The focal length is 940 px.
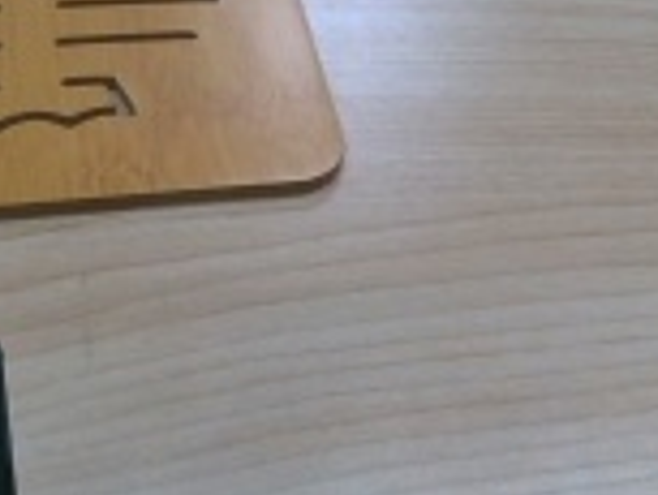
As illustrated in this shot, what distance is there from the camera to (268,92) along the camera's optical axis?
22.9 cm

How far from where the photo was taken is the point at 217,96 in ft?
0.74

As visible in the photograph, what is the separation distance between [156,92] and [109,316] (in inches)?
2.51

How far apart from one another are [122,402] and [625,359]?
0.336 ft

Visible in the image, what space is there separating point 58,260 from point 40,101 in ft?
0.15

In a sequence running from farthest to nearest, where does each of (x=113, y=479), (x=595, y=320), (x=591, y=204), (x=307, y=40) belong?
1. (x=307, y=40)
2. (x=591, y=204)
3. (x=595, y=320)
4. (x=113, y=479)

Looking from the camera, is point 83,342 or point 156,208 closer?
point 83,342

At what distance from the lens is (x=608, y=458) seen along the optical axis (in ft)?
0.58

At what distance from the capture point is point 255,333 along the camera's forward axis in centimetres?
18.7

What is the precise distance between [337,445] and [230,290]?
0.136ft

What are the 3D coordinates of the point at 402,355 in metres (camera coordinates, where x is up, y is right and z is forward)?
(-0.022, 0.015, 0.187)

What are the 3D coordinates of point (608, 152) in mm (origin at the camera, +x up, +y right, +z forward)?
(23, 69, 234)

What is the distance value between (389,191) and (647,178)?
64 mm

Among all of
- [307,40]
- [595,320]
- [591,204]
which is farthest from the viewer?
[307,40]

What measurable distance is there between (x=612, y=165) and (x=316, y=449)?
10.9 centimetres

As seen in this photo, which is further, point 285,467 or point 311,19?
point 311,19

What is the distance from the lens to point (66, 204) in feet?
0.66

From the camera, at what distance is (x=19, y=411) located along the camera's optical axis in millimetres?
170

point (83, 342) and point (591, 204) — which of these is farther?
point (591, 204)

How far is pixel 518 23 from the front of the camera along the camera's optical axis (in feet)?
0.87

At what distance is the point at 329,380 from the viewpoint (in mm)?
181

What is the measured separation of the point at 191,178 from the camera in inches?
8.20

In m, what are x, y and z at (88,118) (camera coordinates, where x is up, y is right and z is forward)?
(0.029, -0.055, 0.218)
